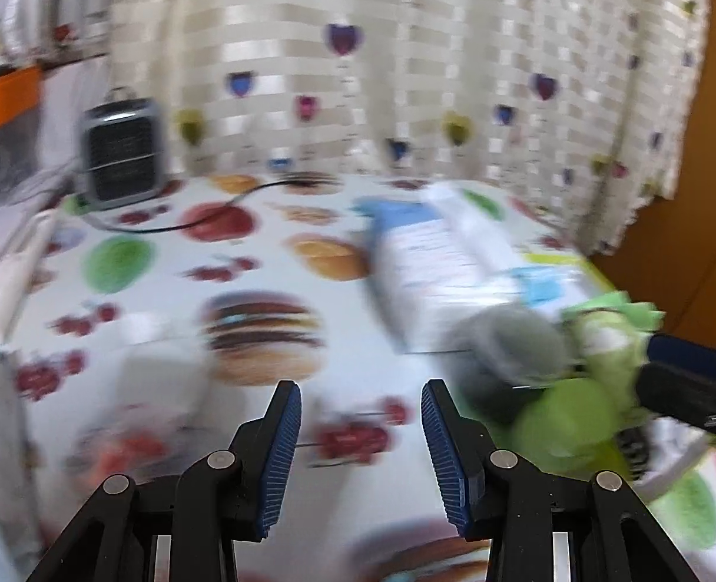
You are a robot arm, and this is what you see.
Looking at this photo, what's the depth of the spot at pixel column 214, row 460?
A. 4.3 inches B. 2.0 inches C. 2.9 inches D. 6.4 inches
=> C. 2.9 inches
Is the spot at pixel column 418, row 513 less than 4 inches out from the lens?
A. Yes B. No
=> B. No
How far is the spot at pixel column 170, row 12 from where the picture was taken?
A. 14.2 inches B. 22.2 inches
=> A. 14.2 inches
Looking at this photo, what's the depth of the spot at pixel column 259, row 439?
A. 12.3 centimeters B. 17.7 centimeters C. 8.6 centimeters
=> C. 8.6 centimeters
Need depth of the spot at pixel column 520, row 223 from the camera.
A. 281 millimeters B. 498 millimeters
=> B. 498 millimeters
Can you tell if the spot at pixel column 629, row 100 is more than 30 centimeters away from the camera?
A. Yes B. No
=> A. Yes
